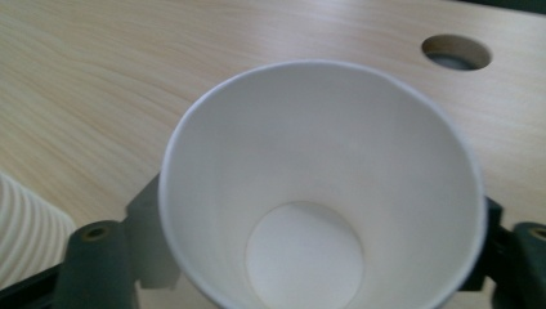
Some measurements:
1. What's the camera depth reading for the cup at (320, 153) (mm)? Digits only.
101
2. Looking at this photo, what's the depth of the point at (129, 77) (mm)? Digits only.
223
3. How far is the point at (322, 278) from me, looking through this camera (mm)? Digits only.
124
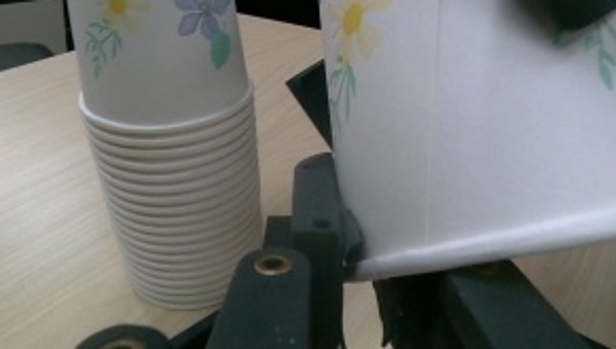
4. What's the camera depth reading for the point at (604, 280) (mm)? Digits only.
246
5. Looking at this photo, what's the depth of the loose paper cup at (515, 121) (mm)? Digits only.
70
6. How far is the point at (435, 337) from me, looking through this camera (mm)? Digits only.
80
